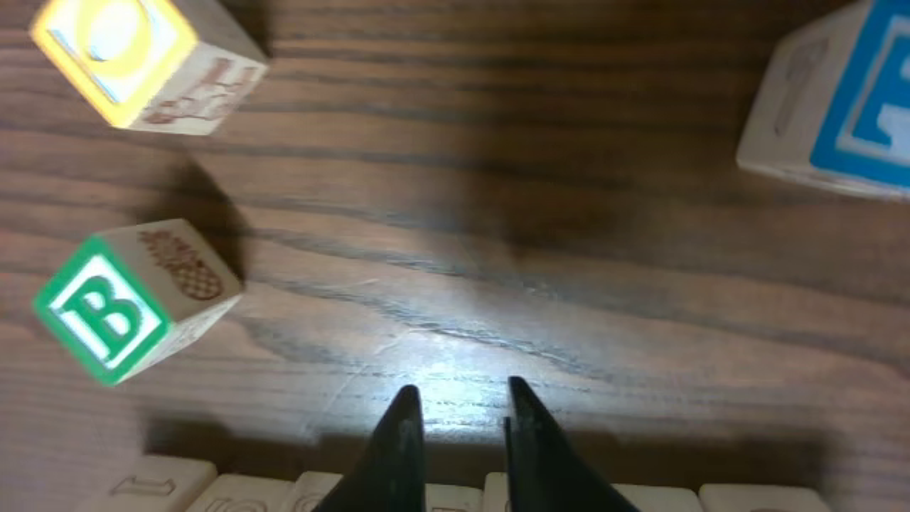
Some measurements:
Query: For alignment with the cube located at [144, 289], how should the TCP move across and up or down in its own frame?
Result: 7.5 centimeters to the left, 1.7 centimeters up
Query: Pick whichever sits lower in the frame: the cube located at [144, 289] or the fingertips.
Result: the fingertips
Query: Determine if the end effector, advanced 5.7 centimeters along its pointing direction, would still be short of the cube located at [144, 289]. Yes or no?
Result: no
